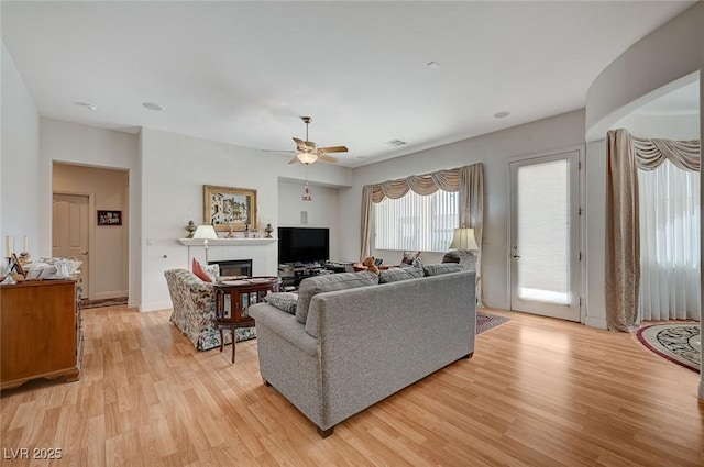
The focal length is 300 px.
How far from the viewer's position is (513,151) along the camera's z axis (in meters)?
4.88

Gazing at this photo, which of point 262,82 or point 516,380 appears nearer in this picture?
point 516,380

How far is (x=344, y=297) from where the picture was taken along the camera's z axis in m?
1.93

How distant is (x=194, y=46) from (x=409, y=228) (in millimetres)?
5042

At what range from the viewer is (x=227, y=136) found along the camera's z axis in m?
5.37

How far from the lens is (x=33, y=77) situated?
3.35m

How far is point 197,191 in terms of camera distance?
5.43 metres

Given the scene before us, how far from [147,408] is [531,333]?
4143 mm

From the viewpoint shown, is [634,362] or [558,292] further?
[558,292]

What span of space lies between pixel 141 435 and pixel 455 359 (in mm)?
2560

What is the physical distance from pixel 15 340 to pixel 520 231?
600 centimetres

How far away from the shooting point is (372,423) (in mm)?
2016

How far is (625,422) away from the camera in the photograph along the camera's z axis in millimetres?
2012

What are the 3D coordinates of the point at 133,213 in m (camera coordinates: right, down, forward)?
(-3.81, -0.35, 5.21)

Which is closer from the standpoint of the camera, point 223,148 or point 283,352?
point 283,352

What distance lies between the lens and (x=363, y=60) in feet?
9.79

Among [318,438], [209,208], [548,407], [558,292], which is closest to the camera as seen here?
[318,438]

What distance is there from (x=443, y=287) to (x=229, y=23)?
290 centimetres

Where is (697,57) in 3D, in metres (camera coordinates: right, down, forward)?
(2.63, -1.34, 2.26)

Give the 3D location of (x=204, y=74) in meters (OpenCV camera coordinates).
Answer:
(-1.61, -1.74, 3.24)

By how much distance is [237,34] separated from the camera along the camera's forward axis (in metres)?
2.60

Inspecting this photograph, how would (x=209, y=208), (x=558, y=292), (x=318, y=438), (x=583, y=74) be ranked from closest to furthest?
1. (x=318, y=438)
2. (x=583, y=74)
3. (x=558, y=292)
4. (x=209, y=208)

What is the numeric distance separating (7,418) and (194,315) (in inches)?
58.0
